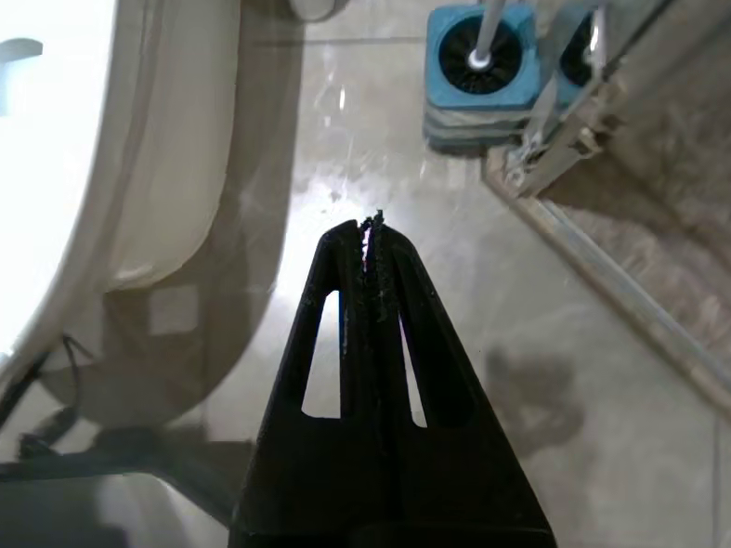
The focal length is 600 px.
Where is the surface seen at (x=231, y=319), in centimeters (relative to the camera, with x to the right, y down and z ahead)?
(-17.0, 5.9, 74.7)

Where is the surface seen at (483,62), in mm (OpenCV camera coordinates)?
(111, -201, 584)

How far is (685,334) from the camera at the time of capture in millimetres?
683

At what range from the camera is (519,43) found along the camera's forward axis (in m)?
0.580

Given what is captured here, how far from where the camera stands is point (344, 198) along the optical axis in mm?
749

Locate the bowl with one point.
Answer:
(143, 167)

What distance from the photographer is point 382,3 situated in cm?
77.0

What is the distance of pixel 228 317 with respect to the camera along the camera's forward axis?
748 mm

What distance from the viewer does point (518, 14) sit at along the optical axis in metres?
0.578

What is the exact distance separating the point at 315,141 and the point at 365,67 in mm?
114

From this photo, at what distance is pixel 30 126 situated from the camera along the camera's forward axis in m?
0.509

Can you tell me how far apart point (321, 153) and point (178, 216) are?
19.6 cm

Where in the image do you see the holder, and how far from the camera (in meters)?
(483, 88), 0.585 meters

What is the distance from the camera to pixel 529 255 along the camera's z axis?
2.398 feet

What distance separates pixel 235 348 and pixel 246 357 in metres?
0.018

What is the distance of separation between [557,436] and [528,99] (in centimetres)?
37.8
